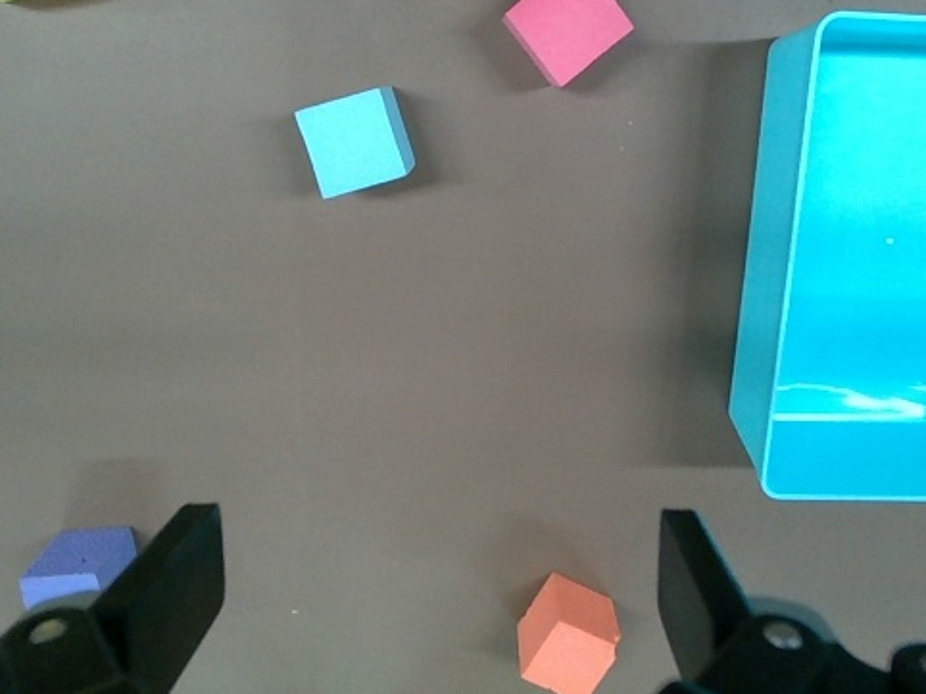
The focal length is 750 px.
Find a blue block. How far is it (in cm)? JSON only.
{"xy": [358, 141], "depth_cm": 48.4}
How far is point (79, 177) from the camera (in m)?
0.55
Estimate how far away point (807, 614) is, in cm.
65.0
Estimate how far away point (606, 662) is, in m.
0.59
